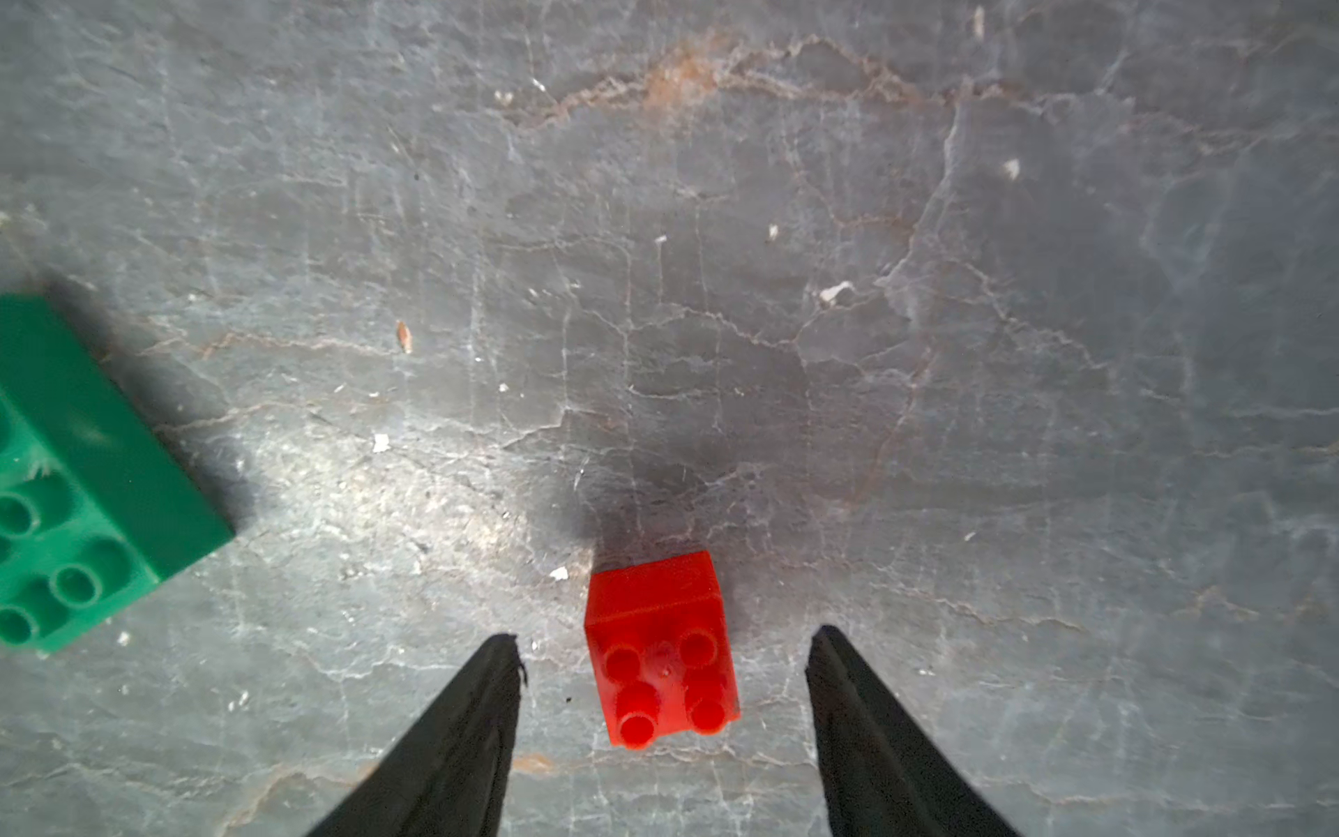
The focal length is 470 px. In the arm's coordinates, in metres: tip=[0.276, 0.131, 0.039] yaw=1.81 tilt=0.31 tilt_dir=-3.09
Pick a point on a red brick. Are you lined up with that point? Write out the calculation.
Red brick: at (655, 616)
Spot straight below the gripper: (661, 659)
Error right in the picture ≈ -0.001 m
Error up in the picture ≈ 0.008 m
Picture right, in the arm's axes = (cos(yaw), sin(yaw)) = (cos(1.81), sin(1.81)) = (-0.237, 0.972)
Picture up, in the arm's axes = (-sin(yaw), cos(yaw)) = (-0.972, -0.237)
Move = error right × picture right + error up × picture up = -0.001 × (-0.237, 0.972) + 0.008 × (-0.972, -0.237) = (-0.008, -0.003) m
New position = tip + move = (0.276, 0.131) + (-0.008, -0.003) = (0.268, 0.128) m
Distance to move = √((-0.008)² + (-0.003)²) = 0.009 m
Lined up (within 0.02 m)? 0.009 < 0.02, so yes
